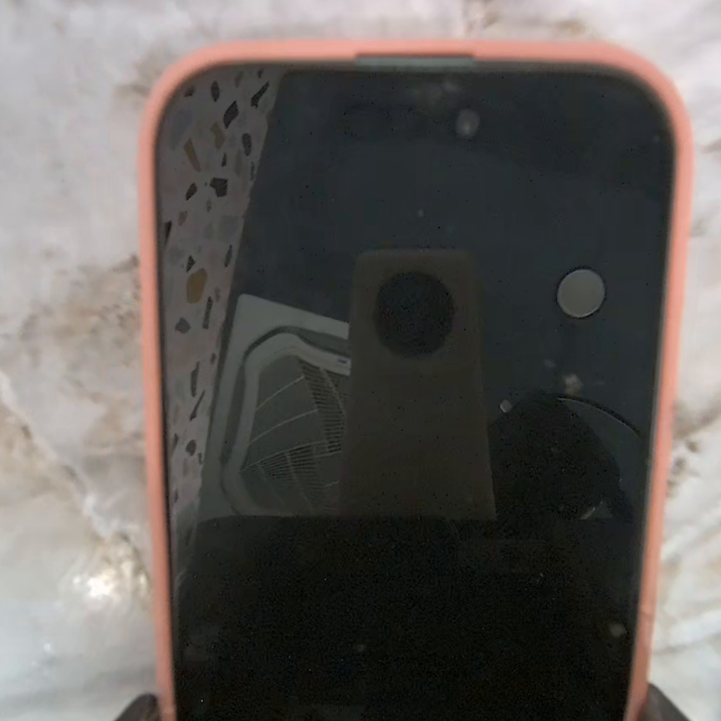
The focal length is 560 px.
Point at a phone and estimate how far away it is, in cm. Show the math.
Pixel: (452, 662)
Edges: (147, 460), (667, 460)
Size in the image = 667 - 147 = 520 px
Real size ≈ 7.0 cm
Distance from the camera = focal length × real size / size in the image = 560 × 7.0 / 520 = 7.5 cm
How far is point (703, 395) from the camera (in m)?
0.106
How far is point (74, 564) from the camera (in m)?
0.098
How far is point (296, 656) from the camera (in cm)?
7.8
